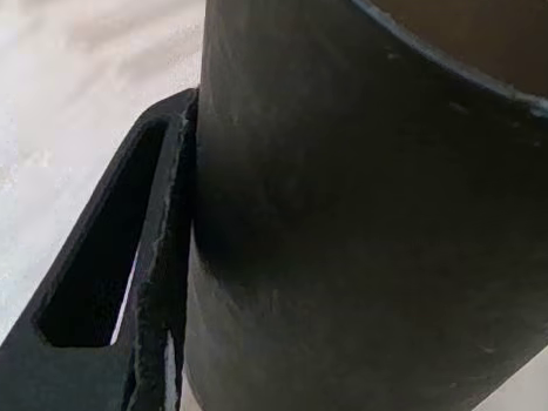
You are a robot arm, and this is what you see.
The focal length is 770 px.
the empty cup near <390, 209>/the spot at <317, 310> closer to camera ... The empty cup near <390, 209>
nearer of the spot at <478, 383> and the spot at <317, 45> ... The spot at <317, 45>
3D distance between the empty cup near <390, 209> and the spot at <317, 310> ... 3.3 cm
